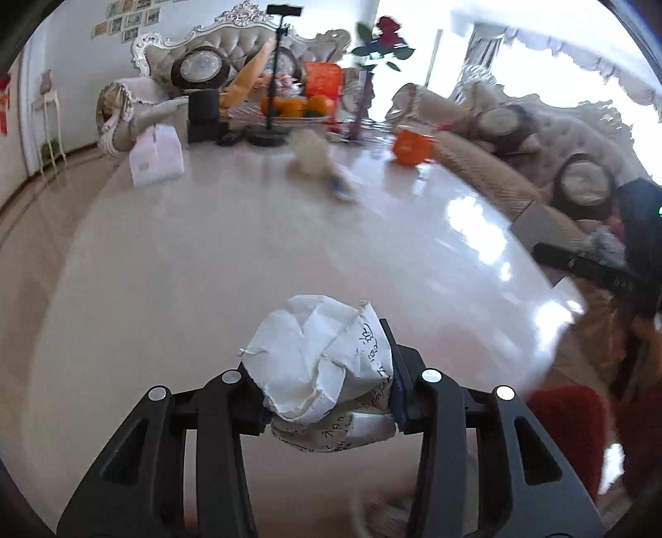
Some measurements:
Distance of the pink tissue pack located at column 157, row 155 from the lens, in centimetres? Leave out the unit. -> 30.1
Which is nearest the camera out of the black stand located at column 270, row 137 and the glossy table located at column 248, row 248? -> glossy table
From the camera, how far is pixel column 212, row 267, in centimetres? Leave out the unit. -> 21.6
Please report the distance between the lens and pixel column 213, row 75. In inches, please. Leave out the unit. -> 47.2
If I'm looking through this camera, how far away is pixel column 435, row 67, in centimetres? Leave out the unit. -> 229.3
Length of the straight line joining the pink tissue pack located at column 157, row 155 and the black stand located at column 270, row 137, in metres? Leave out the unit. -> 0.250
